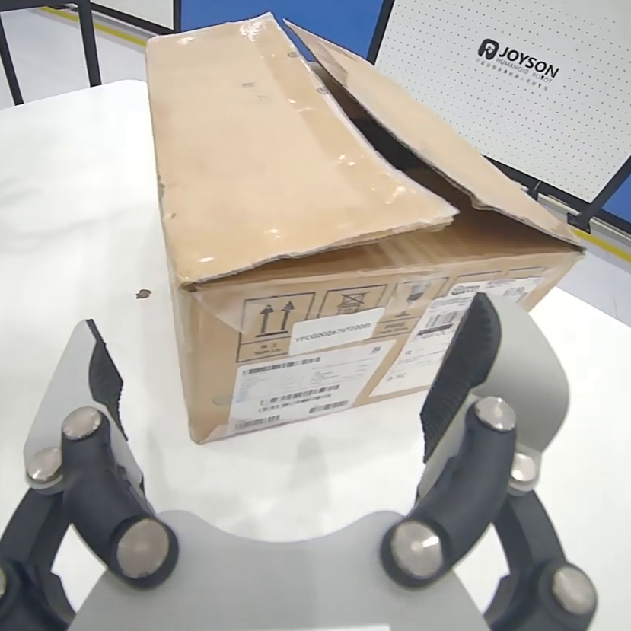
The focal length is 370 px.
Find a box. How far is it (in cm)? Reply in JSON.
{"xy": [289, 317], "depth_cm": 17.7}
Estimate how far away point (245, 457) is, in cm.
26.3
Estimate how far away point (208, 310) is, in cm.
15.6
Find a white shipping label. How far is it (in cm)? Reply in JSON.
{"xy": [282, 390], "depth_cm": 23.6}
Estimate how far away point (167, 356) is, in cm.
30.2
